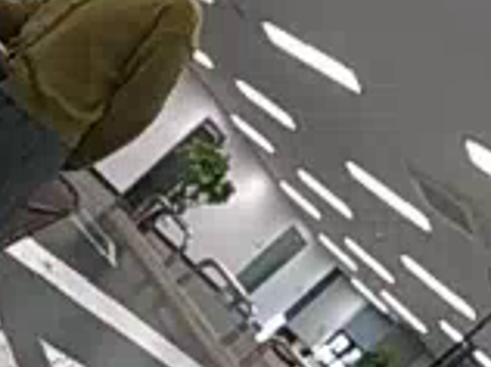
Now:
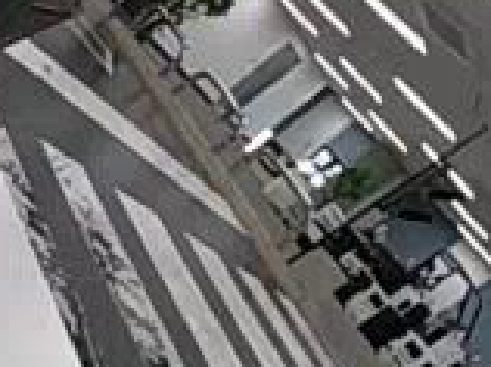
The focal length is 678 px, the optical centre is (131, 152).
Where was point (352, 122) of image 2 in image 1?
[366, 304]
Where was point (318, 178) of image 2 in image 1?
[337, 366]
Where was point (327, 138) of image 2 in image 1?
[342, 322]
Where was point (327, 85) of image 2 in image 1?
[336, 266]
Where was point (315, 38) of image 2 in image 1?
[318, 221]
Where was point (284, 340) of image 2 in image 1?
out of view
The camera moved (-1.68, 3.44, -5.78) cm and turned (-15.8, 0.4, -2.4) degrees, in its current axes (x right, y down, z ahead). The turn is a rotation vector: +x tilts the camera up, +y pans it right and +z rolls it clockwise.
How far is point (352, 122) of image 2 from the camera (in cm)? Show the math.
Same point in image 1: (366, 304)
Lens distortion: small
With the camera's turn undone = (366, 304) rotated by (15.8, -0.4, 2.4) degrees = (352, 124)
Disparity in y = 124 - 122 = 2 px, too small to triangulate
Estimated depth ≈ 698.7 cm
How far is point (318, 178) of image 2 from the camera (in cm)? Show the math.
Same point in image 1: (337, 366)
Lens distortion: small
With the camera's turn undone = (337, 366) rotated by (15.8, -0.4, 2.4) degrees = (317, 180)
Disparity in y = 180 - 178 = 2 px, too small to triangulate
Estimated depth ≈ 701.9 cm
